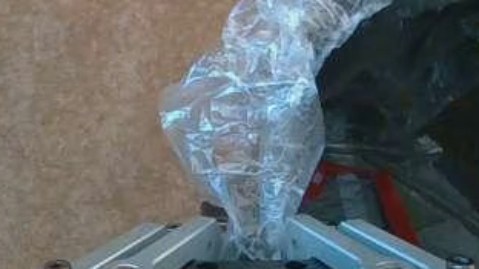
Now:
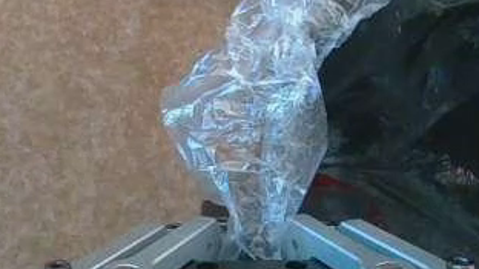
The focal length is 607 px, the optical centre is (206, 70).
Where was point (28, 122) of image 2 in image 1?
out of view
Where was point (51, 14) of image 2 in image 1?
out of view
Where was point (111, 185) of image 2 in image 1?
[49, 85]
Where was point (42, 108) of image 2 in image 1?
out of view
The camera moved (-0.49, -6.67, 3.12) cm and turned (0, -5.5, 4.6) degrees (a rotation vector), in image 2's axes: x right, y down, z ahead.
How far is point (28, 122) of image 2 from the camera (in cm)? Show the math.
Same point in image 1: out of view, so can't triangulate
Depth by eye ≈ 46.6 cm
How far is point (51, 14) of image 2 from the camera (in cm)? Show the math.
Same point in image 1: out of view, so can't triangulate
Depth by eye ≈ 50.7 cm
